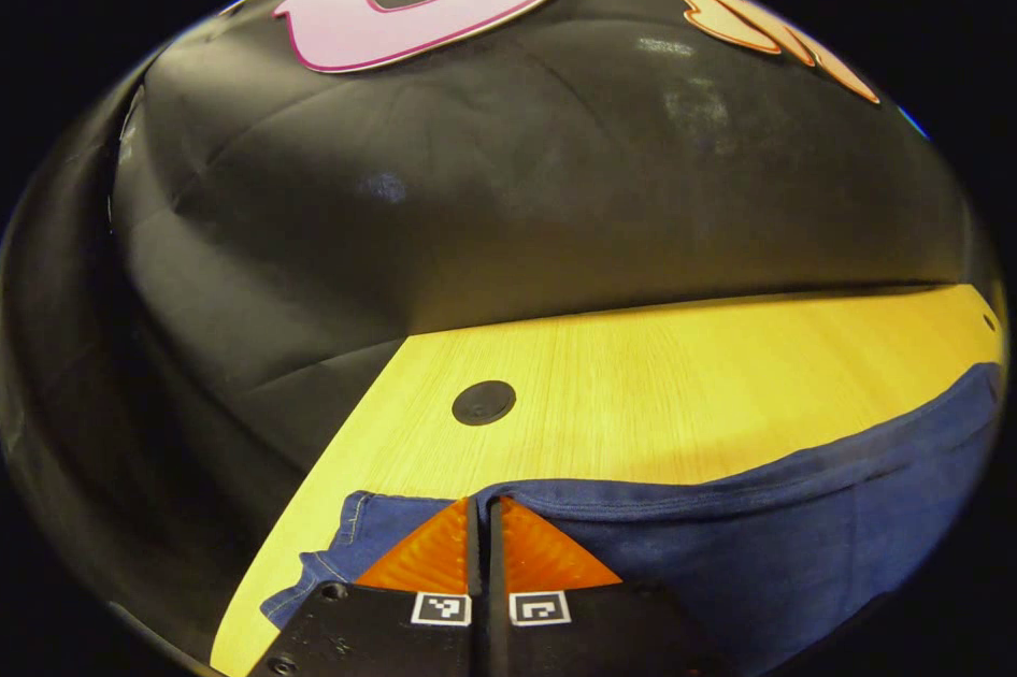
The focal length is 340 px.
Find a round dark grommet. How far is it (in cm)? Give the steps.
Location: (483, 402)
Endpoints: (454, 417), (512, 389)
Span in pixels = √((512 - 454)² + (417 - 389)²) = 64 px
Real span ≈ 5.4 cm
Depth = focal length × real span / span in pixels = 340 × 5.4 / 64 = 28.7 cm
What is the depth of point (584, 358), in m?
0.290
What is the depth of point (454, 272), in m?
0.326
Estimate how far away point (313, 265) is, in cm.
33.8
